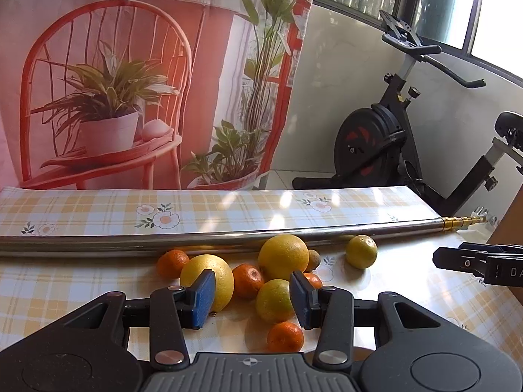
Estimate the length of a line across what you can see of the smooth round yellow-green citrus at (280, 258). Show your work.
Physical size ≈ 5.8 cm
Edges: (262, 269), (305, 244)
Apparent size = √((305 - 262)² + (269 - 244)²) = 50 px
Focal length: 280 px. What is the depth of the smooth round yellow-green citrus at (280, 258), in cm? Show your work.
Distance from the camera = focal length × physical size / apparent size = 280 × 5.8 / 50 = 32.5 cm
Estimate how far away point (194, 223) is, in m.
0.39
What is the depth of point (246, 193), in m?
0.49
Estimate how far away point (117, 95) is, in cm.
49.0
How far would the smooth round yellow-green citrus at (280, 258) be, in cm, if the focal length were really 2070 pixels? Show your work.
Distance from the camera = focal length × physical size / apparent size = 2070 × 5.8 / 50 = 240.1 cm
